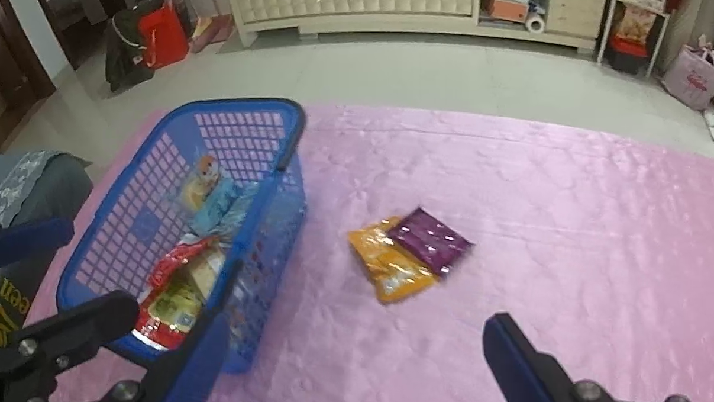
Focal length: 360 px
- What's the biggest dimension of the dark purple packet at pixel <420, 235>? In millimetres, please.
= 67
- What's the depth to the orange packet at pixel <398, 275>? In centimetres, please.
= 33.0
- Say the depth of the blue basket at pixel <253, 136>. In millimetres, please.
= 357
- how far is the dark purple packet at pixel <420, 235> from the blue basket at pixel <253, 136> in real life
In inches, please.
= 7.7
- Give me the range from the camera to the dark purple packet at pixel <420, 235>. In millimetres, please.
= 350
